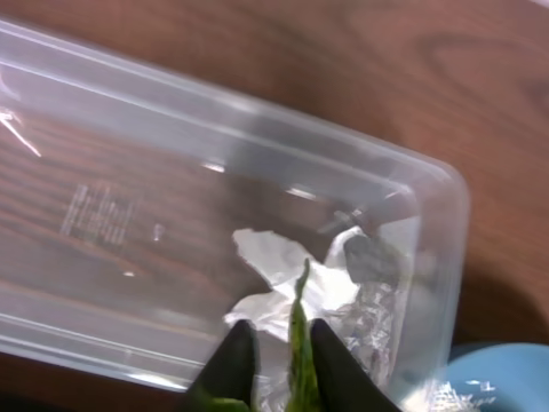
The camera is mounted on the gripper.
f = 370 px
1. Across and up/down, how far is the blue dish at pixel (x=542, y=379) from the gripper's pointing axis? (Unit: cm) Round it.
right 18 centimeters and down 14 centimeters
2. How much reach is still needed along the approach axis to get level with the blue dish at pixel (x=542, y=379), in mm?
100 millimeters
